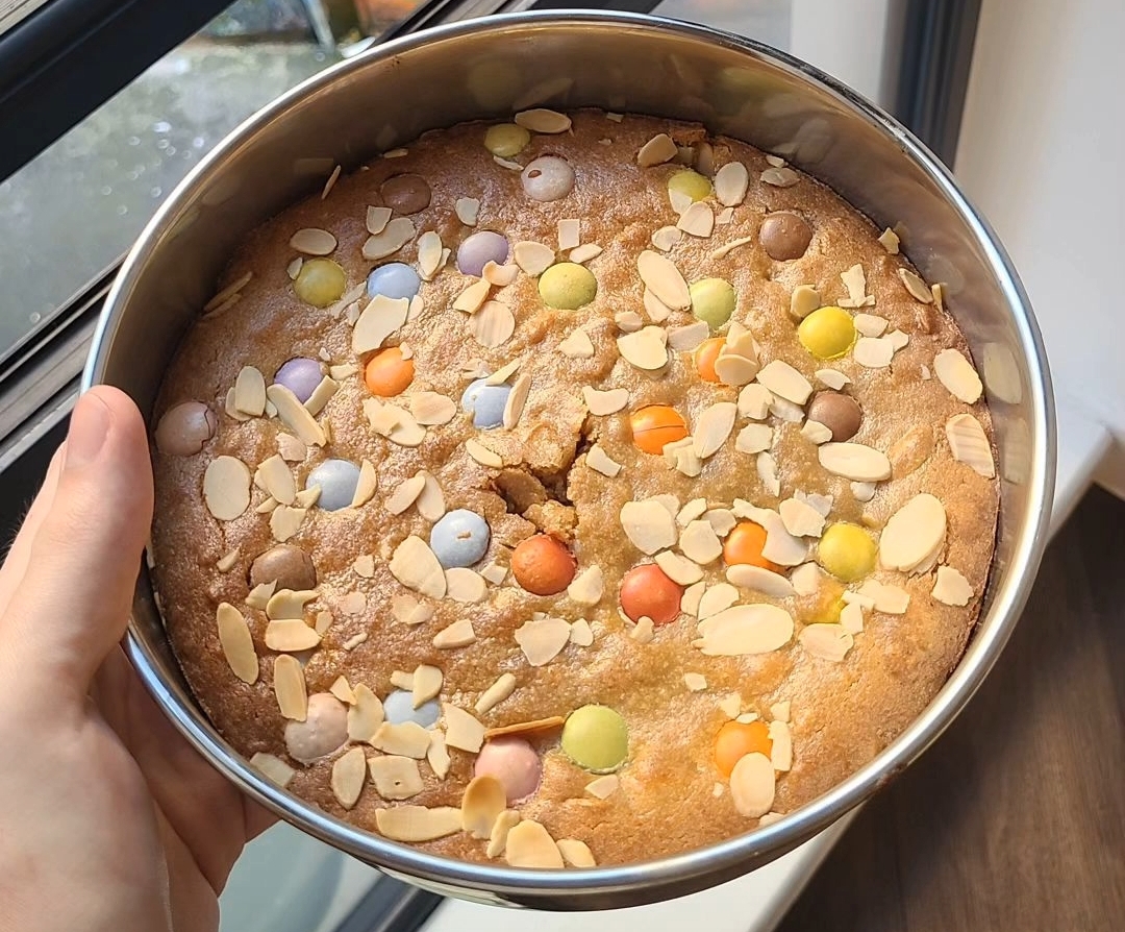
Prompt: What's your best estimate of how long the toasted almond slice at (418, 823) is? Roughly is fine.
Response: 2 centimeters

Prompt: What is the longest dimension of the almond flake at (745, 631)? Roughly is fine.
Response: 2 centimeters

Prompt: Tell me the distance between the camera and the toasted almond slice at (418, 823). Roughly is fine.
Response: 38 centimeters

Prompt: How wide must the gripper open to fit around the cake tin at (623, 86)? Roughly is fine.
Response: 22 centimeters

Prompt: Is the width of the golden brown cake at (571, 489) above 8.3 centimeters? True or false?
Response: true

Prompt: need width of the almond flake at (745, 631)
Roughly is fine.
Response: 1 centimeter

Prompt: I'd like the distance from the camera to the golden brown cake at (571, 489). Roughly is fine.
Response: 40 centimeters

